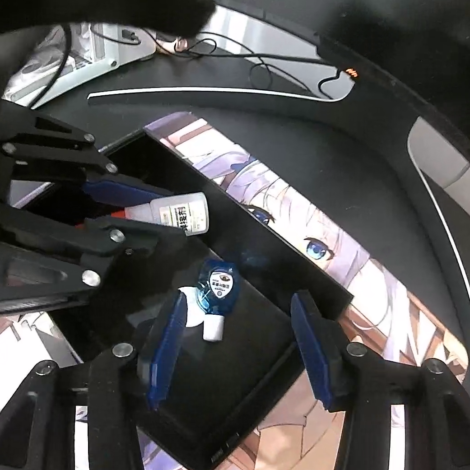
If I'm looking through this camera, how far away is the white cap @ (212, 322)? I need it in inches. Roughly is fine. About 7 in
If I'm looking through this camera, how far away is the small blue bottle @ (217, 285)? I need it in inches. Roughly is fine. About 7 in
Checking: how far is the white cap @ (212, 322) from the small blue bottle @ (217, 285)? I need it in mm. About 25 mm
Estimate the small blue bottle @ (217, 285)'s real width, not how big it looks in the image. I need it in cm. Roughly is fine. About 3 cm
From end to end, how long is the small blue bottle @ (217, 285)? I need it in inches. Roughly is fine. About 2 in
